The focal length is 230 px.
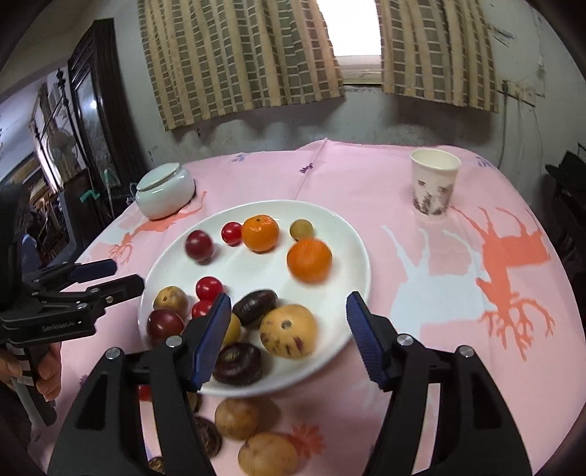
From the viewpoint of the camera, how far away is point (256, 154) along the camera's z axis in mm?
551

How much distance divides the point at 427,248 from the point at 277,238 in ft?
0.59

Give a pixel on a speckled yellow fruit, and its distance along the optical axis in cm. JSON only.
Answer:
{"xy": [288, 331], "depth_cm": 15.7}

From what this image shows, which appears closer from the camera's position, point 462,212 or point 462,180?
point 462,212

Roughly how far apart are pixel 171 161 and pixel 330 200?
1262mm

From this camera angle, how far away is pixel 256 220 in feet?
0.87

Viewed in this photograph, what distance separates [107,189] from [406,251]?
5.842 ft

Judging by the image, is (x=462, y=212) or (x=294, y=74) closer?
(x=462, y=212)

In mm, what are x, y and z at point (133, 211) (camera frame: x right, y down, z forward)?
(-397, -70, 468)

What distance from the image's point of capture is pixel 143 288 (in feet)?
0.51

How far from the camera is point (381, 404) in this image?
128 millimetres

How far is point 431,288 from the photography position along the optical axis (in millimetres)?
191

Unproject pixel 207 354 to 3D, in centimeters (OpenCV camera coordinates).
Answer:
(-3.4, 4.7, 7.9)

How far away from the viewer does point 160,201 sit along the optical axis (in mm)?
388

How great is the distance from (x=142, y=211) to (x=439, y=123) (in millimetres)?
1044

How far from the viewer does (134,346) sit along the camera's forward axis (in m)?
0.20

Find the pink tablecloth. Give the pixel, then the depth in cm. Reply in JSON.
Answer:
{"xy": [458, 227], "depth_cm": 23.8}

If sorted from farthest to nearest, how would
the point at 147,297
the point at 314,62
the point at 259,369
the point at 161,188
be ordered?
the point at 314,62
the point at 161,188
the point at 147,297
the point at 259,369

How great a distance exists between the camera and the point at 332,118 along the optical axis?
82.9cm
